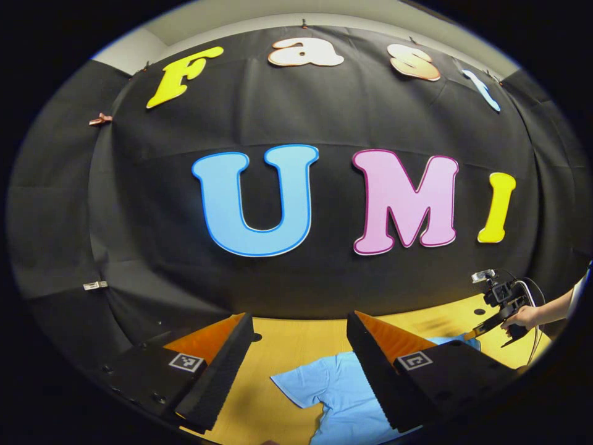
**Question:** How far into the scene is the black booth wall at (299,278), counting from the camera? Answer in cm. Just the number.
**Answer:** 55.1

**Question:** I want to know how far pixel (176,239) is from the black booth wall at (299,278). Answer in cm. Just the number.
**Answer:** 39.8

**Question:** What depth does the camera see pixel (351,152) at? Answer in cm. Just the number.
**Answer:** 46.0

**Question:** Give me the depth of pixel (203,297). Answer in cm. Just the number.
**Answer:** 59.2

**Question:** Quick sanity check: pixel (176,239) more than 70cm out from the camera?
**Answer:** No

